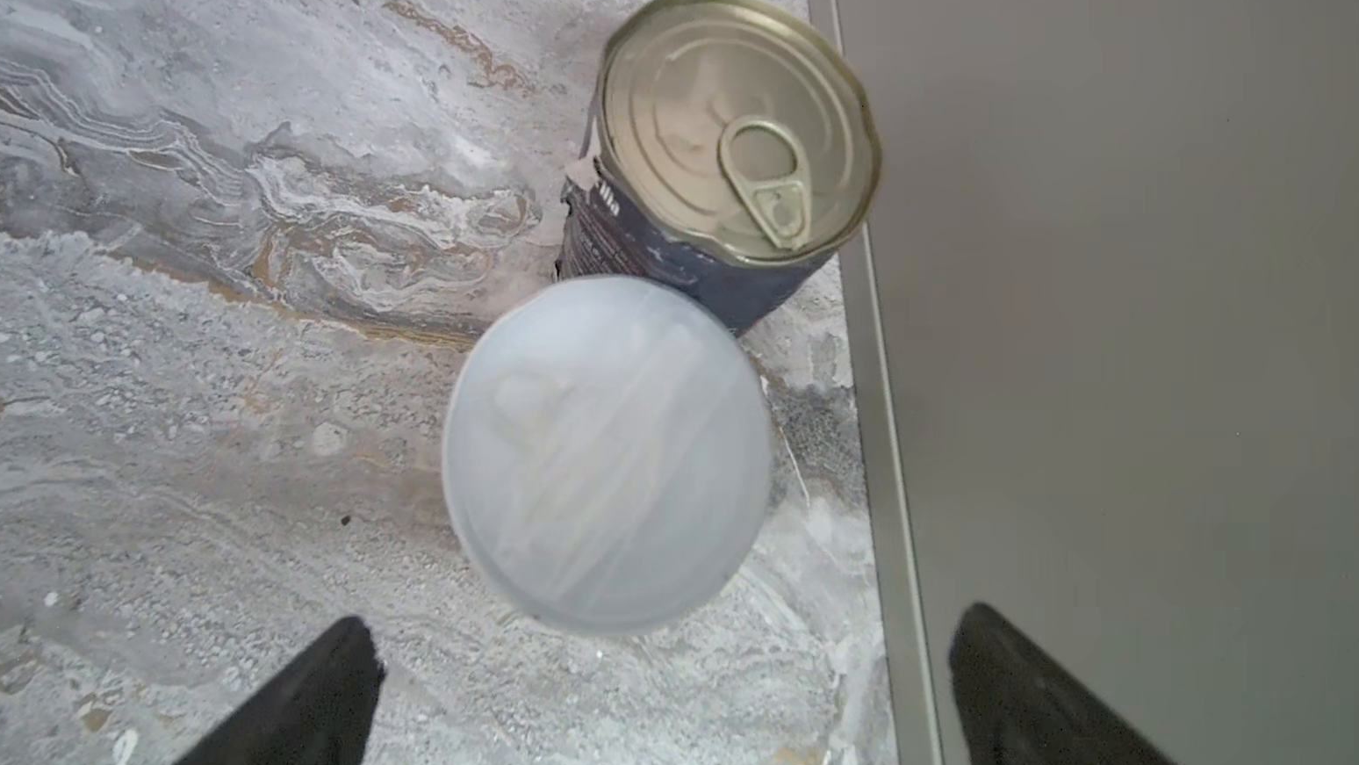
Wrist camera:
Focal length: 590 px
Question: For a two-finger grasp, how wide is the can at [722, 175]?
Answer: The can at [722, 175]: about 0.071 metres.

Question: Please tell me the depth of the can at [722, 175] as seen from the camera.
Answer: Maybe 0.139 metres.

